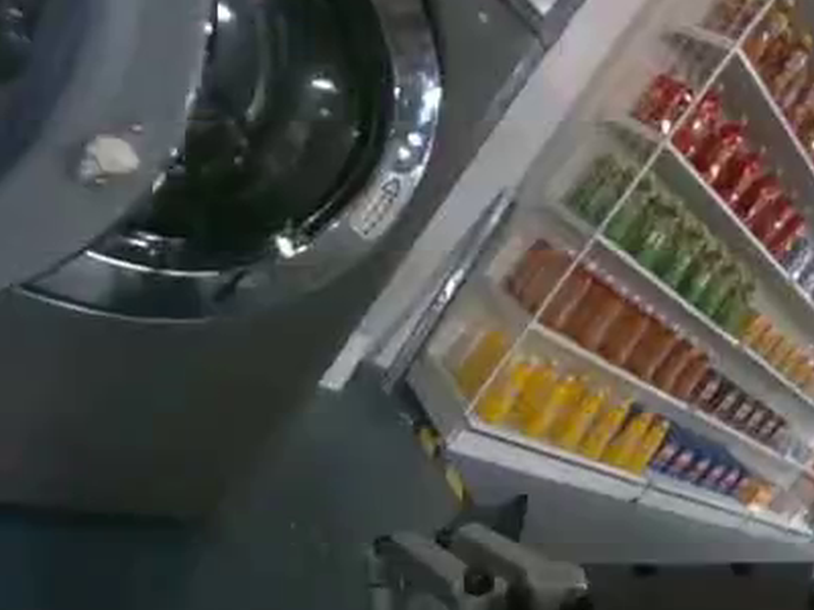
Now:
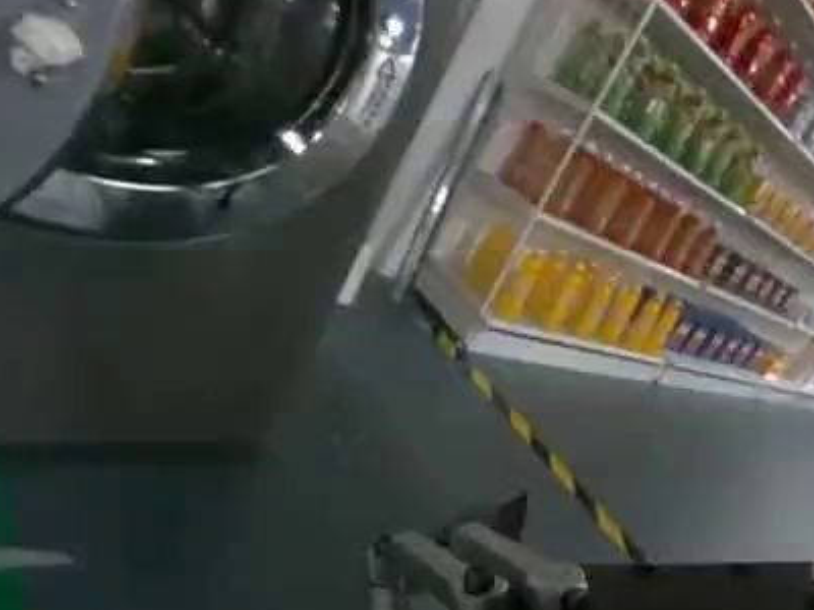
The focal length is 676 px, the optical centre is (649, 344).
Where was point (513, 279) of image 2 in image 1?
[502, 384]
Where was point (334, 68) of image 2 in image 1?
[348, 177]
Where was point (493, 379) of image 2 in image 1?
[466, 480]
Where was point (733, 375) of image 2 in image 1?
[716, 501]
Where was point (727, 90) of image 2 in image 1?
[727, 228]
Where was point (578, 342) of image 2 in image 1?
[560, 453]
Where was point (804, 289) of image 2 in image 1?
[795, 423]
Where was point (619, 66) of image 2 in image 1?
[625, 197]
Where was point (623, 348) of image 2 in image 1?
[605, 463]
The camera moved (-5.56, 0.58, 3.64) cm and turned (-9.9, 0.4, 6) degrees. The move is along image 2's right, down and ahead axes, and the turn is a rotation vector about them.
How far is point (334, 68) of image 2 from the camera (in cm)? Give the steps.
Match in image 1: (348, 177)
Lens distortion: small
With the camera's turn undone = (348, 177) rotated by (9.9, -0.4, -6) degrees = (302, 81)
Parallax in x = 302 − 334 = -32 px
Pixels from centre = 302 − 649 = -347 px
Depth = (focal length × move right − pixels from centre × move ahead) ÷ parallax = (676 × (-5.56) − (-347) × 3.64) ÷ (-32) = (-3758.56 − (-1263.08)) ÷ (-32) = -2495.48 ÷ (-32) = 78.0 cm
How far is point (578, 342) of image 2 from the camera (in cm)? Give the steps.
Match in image 1: (560, 453)
Lens distortion: small
With the camera's turn undone = (560, 453) rotated by (9.9, -0.4, -6) degrees = (562, 344)
Parallax in x = 562 − 578 = -16 px
Pixels from centre = 562 − 649 = -87 px
Depth = (focal length × move right − pixels from centre × move ahead) ÷ parallax = (676 × (-5.56) − (-87) × 3.64) ÷ (-16) = (-3758.56 − (-316.68)) ÷ (-16) = -3441.88 ÷ (-16) = 215.1 cm
